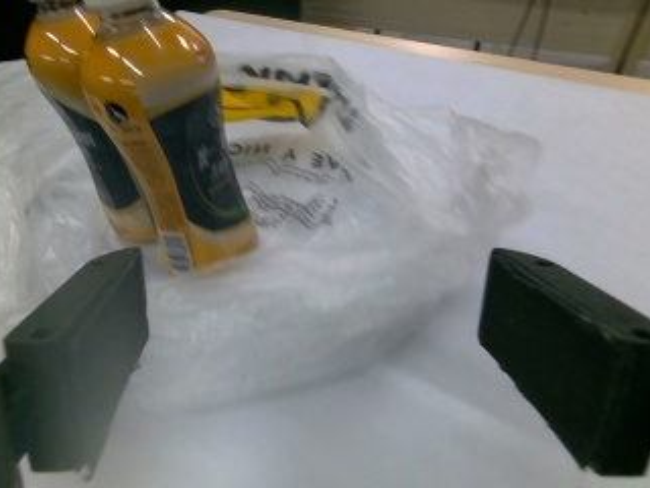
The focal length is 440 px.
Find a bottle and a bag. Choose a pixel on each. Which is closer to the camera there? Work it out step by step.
Bottle: pixel (149, 76), depth ≈ 17.1 cm
Bag: pixel (301, 310), depth ≈ 23.6 cm
Depths: 17.1 < 23.6
Answer: bottle
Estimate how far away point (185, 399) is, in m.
0.21
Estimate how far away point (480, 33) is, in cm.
139.1
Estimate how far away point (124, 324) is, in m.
0.09
